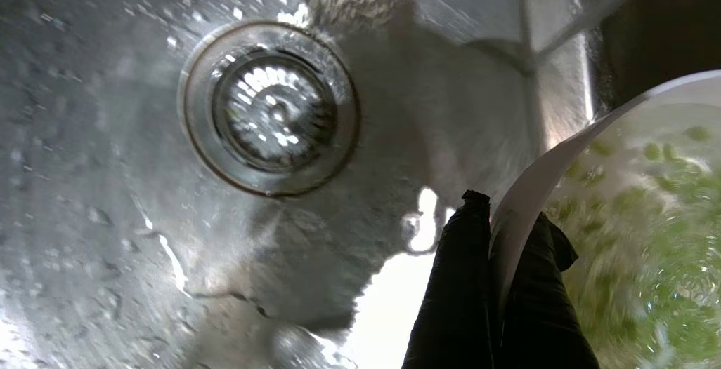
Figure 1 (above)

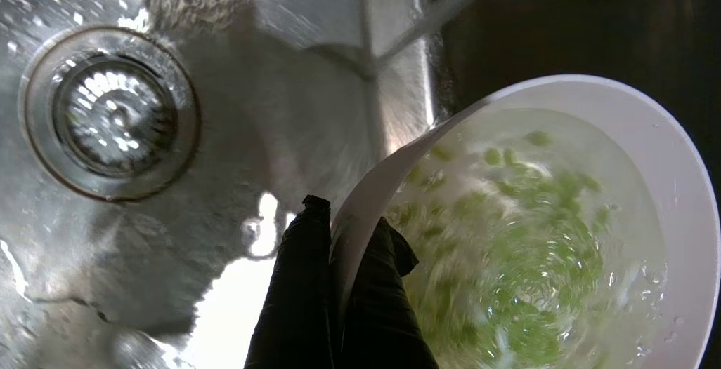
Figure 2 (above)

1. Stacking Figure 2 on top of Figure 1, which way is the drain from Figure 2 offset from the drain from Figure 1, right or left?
left
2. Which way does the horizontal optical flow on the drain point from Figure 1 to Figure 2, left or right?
left
